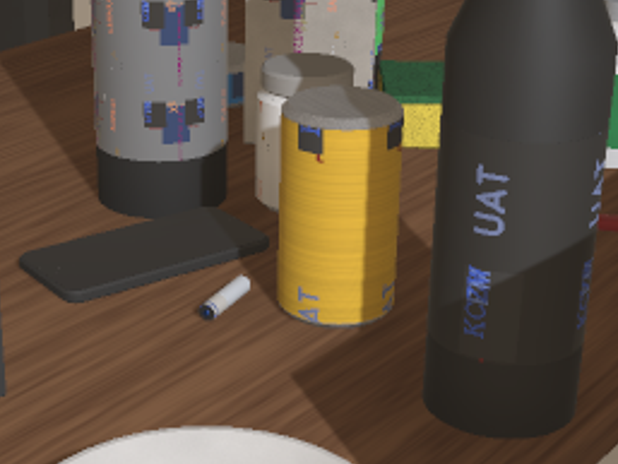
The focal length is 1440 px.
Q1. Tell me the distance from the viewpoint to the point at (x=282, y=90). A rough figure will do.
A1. approximately 0.91 m

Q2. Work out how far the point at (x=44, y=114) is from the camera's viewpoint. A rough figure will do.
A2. approximately 1.13 m

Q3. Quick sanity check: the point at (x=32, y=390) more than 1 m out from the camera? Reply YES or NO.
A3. NO

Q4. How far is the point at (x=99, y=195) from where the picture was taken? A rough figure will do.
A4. approximately 0.96 m

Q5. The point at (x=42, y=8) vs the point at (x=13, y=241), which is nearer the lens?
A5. the point at (x=13, y=241)

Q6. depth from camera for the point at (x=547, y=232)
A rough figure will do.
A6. approximately 0.65 m

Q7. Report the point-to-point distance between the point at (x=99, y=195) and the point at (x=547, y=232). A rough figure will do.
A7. approximately 0.40 m

